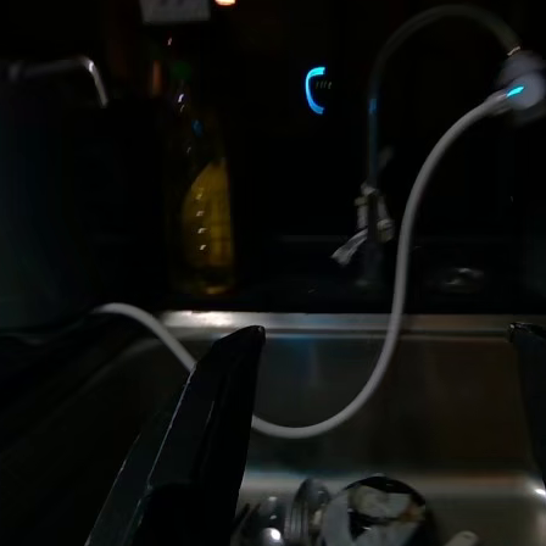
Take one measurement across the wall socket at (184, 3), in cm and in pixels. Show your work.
Physical size ≈ 8.0 cm
Edge pixels: (140, 3), (209, 3)
Size in pixels = 209 - 140 = 69 px
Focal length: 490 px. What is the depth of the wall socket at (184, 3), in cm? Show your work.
Depth = focal length · physical size / size in pixels = 490 · 8.0 / 69 = 56.8 cm
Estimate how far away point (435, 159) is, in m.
0.46
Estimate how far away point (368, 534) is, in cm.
45.2
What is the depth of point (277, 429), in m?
0.51
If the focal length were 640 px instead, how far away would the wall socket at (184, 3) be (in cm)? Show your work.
Depth = focal length · physical size / size in pixels = 640 · 8.0 / 69 = 74.2 cm
